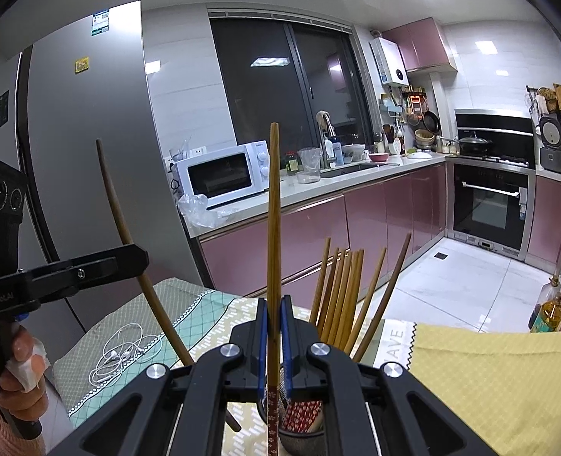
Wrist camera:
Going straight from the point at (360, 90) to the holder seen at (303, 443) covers 2.56 m.
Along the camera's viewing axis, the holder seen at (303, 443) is 0.14 m out.
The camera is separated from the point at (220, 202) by 1.07 m.
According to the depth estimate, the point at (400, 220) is 1.47 m from the camera.
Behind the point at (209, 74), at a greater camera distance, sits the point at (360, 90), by 0.76 m.
